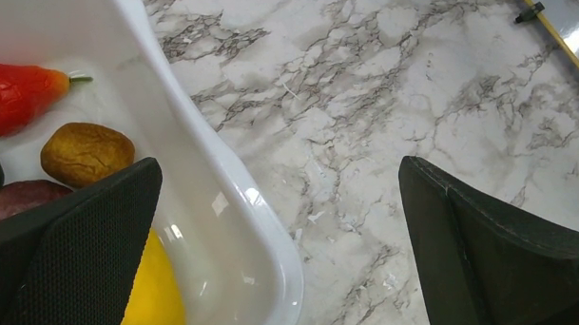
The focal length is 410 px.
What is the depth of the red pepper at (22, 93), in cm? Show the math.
True span ≈ 5.3 cm
Edge pixels: (20, 131), (24, 65)
Span in pixels = √((24 − 20)² + (131 − 65)²) = 66 px
Depth = focal length × true span ÷ span in pixels = 410 × 5.3 ÷ 66 = 32.9 cm
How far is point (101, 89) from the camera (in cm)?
38.0
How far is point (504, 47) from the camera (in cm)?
56.2
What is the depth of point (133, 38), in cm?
26.1
